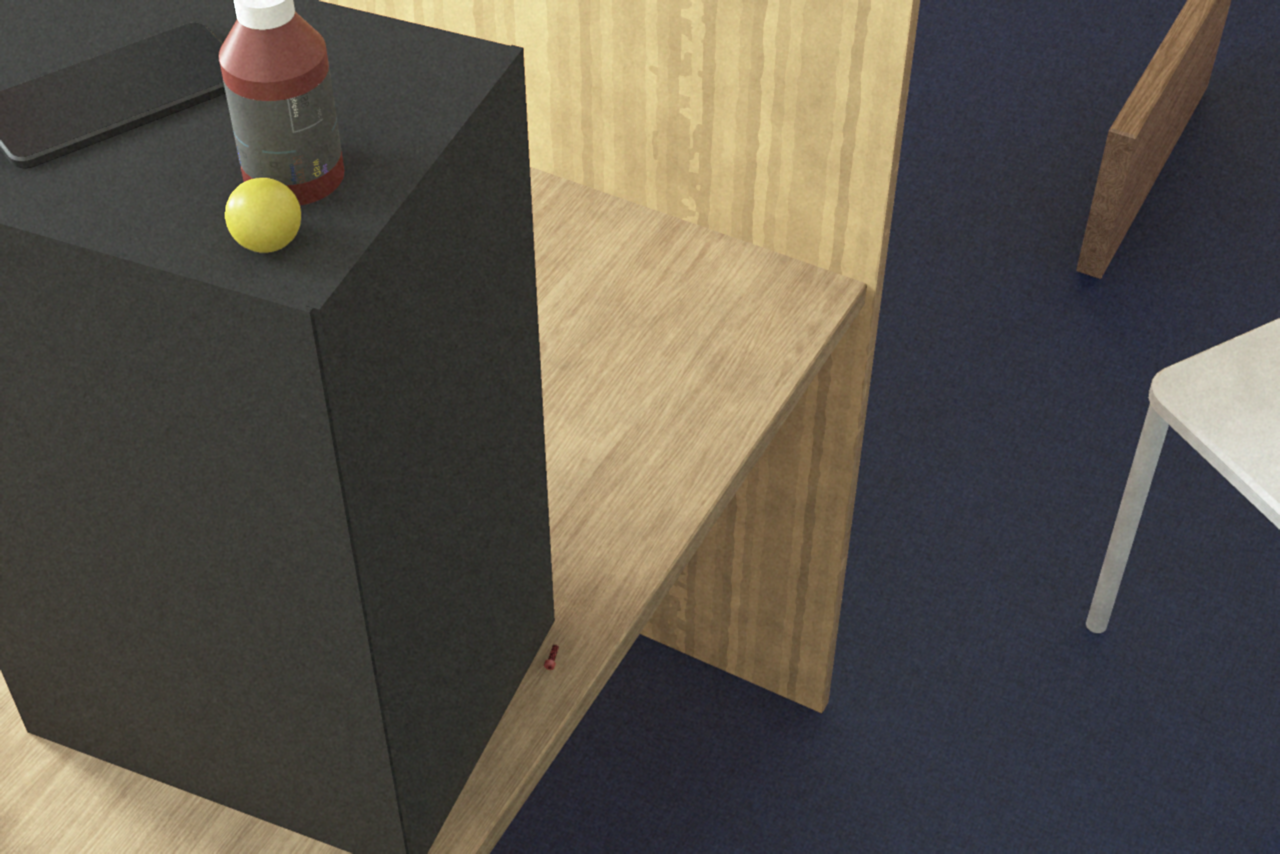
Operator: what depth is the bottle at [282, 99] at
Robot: about 3.1 feet
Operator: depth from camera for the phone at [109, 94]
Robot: about 3.5 feet
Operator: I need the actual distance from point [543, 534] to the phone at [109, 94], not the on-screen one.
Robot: about 1.7 feet
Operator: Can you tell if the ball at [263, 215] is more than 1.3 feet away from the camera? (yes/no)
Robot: yes
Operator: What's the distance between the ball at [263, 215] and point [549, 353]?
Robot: about 2.7 feet
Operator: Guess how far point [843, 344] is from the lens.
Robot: about 6.2 feet
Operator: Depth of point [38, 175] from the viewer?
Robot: about 3.4 feet
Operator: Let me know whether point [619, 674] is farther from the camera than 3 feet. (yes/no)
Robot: yes
